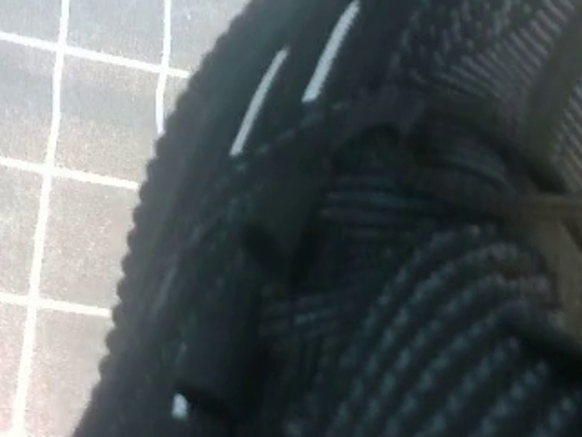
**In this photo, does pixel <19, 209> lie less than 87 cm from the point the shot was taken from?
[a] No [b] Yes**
b

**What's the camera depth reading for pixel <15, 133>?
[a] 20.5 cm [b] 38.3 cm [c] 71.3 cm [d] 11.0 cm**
b

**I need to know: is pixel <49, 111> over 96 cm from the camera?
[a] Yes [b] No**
b

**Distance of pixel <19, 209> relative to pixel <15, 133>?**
2.8 cm

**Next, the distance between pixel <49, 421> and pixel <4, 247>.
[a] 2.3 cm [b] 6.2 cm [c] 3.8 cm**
b

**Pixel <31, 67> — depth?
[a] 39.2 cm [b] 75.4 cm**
a

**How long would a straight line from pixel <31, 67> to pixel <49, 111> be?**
1.7 cm

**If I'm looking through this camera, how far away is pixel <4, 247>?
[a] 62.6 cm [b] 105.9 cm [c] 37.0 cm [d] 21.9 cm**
c

